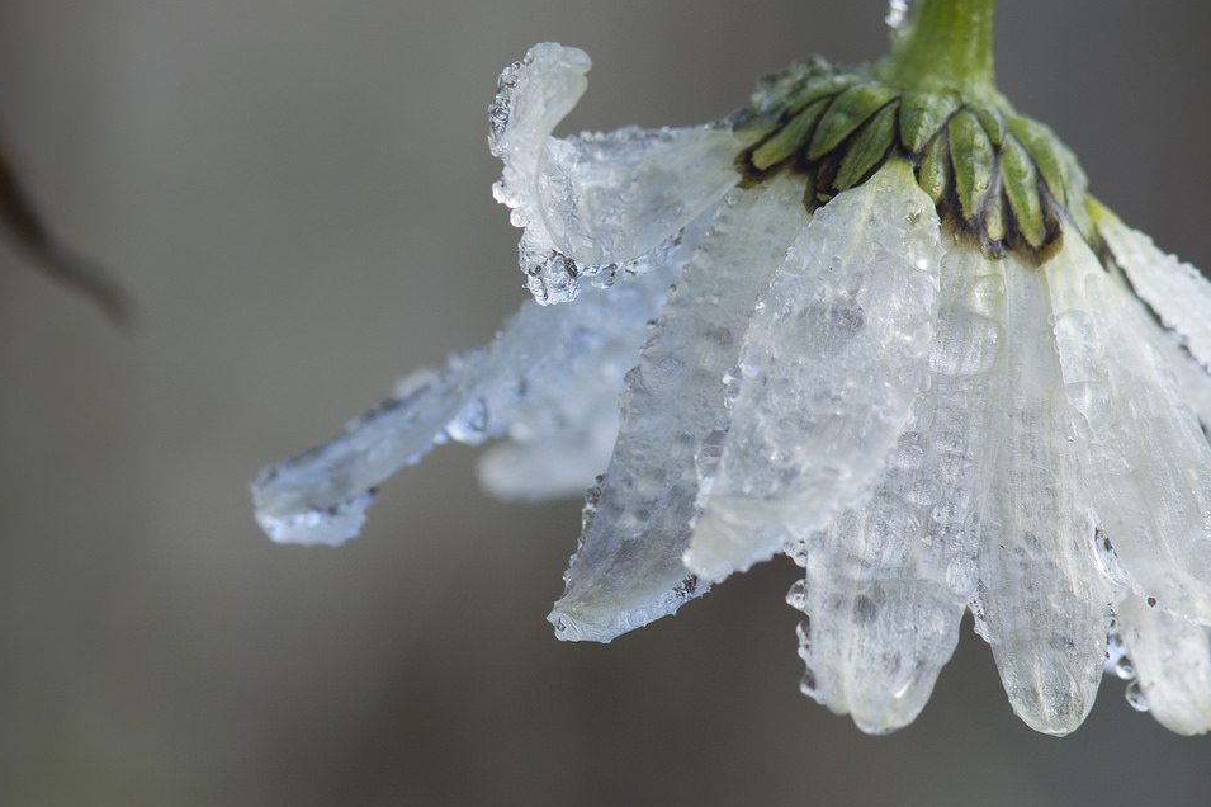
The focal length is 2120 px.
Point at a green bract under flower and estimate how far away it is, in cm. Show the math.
Position in the image: (933, 138)
Edges: (752, 104), (1087, 203)
Size in pixels = √((1087 − 752)² + (203 − 104)²) = 349 px
Physical size ≈ 1.2 cm
Distance = focal length × physical size ÷ size in pixels = 2120 × 1.2 ÷ 349 = 7.3 cm
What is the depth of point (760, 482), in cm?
6.4
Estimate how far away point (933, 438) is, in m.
0.067
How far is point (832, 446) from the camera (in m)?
0.065
